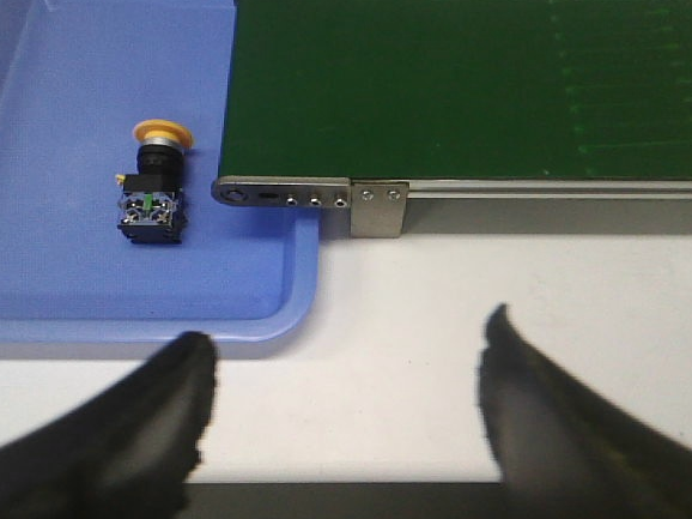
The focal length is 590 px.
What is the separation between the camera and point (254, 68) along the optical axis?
14.44 inches

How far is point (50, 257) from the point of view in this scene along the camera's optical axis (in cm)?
38.5

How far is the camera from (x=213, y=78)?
445mm

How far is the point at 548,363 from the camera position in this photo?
0.097 meters

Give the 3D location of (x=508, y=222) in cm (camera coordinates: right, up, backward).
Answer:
(11.0, 2.5, -39.6)

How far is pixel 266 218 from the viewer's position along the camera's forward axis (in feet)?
1.298

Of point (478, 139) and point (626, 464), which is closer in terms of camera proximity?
point (626, 464)

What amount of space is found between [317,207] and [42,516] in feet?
1.032

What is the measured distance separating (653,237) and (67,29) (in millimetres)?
462

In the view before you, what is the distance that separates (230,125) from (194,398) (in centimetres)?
27.0

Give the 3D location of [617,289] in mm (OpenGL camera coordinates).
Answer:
(173, -19, -375)

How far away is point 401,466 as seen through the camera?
1.092 ft

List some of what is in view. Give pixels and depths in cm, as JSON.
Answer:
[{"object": "blue tray", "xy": [43, 299], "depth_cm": 37.4}, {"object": "button", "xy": [155, 186], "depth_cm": 37.2}]

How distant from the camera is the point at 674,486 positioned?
0.224 feet

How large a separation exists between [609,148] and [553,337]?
0.387 feet

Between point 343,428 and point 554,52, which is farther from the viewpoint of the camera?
point 554,52

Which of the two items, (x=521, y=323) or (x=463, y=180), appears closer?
(x=463, y=180)

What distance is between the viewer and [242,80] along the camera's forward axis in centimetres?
36.3
